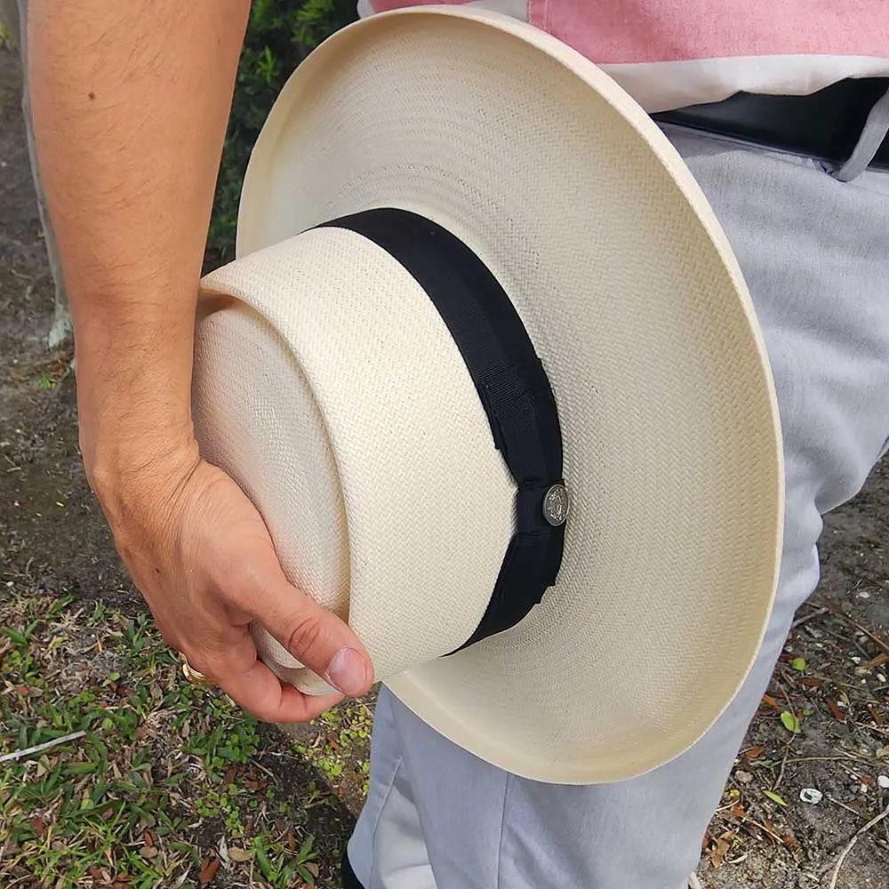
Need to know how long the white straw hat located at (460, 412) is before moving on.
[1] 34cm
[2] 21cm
[1] 34cm
